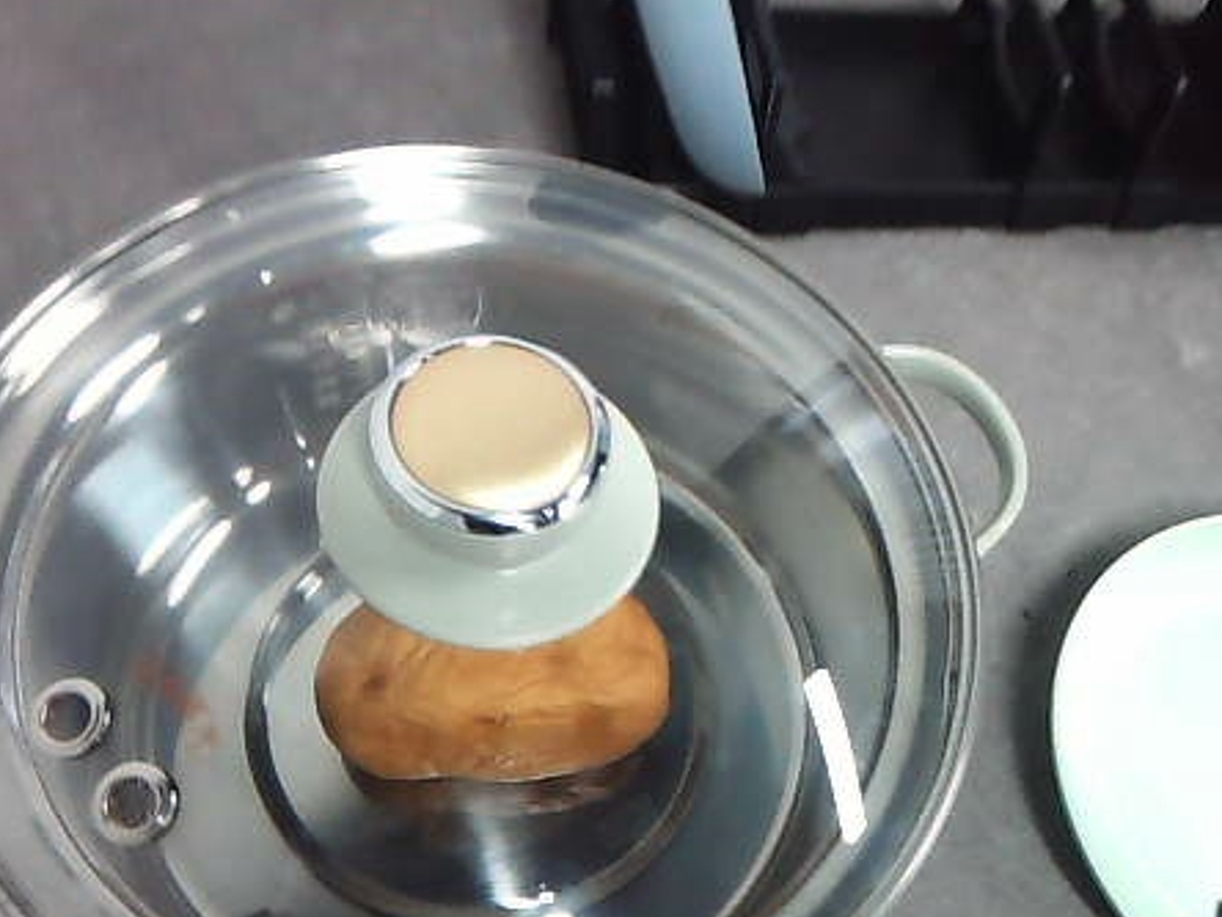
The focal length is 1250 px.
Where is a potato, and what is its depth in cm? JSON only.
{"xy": [416, 709], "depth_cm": 32.4}
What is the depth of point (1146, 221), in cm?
58.1
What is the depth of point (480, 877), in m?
0.373
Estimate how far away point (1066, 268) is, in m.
0.564
